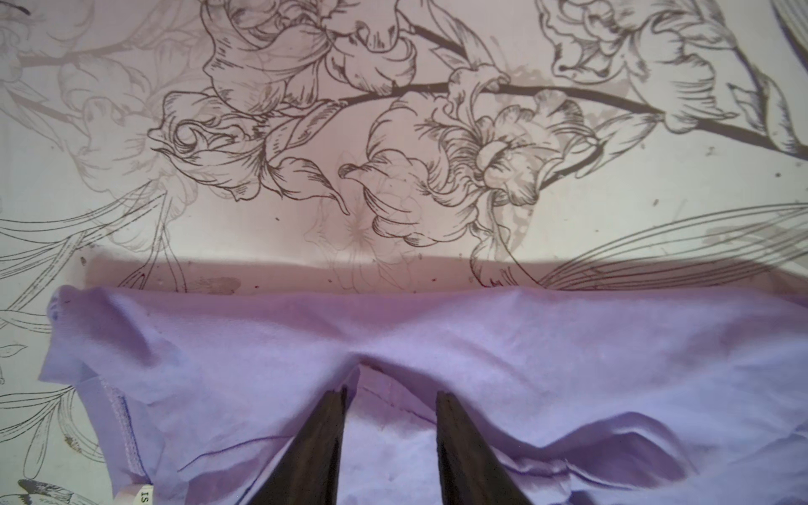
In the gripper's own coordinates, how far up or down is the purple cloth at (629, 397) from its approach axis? down 29 millimetres
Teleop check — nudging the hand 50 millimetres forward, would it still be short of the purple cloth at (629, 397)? no
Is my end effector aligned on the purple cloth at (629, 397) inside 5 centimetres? no
